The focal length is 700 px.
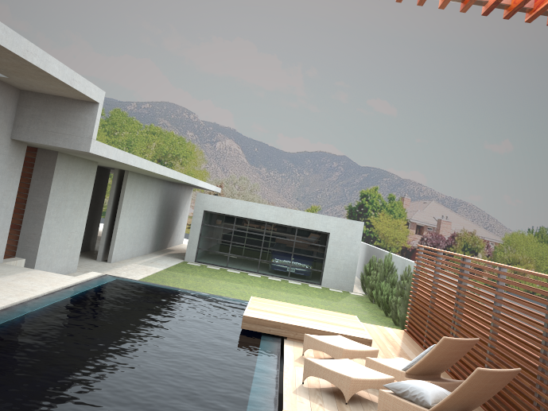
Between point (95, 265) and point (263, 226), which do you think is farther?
point (263, 226)

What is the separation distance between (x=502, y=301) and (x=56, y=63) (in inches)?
272

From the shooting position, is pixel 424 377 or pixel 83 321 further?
pixel 83 321

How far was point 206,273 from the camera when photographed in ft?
82.5

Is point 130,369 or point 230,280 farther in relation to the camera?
point 230,280

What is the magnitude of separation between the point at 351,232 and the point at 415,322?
1449 centimetres

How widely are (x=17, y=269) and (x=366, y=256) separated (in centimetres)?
2321

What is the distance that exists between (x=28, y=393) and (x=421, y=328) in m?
8.42

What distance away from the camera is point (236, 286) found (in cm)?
2256

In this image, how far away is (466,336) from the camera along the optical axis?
10.3 m

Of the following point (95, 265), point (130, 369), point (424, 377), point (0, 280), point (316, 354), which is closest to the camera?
point (130, 369)

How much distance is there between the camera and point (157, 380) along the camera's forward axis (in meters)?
7.33

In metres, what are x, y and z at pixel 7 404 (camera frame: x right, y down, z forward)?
(-2.15, 1.59, 5.77)

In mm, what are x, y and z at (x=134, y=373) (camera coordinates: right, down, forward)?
(-1445, 1728, 7432)

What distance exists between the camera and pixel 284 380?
834 cm

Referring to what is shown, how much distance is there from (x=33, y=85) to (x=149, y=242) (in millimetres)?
16953

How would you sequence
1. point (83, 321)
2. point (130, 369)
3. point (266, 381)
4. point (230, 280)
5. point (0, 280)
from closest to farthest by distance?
point (130, 369) → point (266, 381) → point (83, 321) → point (0, 280) → point (230, 280)

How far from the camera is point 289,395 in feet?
25.3

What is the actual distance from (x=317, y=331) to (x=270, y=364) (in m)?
2.03

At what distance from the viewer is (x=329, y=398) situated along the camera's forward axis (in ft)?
25.9

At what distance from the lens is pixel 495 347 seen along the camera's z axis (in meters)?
8.65

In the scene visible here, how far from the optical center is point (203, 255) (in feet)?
93.5

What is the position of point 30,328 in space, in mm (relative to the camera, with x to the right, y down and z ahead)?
(-2931, 1477, 8547)
